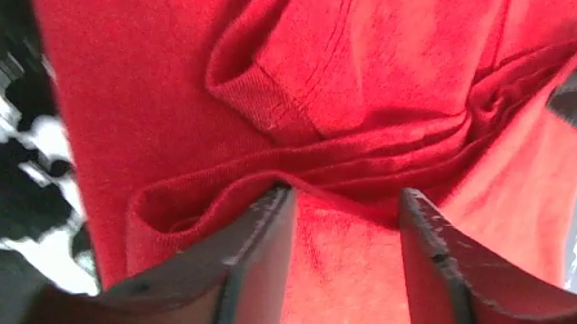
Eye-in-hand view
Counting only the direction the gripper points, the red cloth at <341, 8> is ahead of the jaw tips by 3.2 cm.
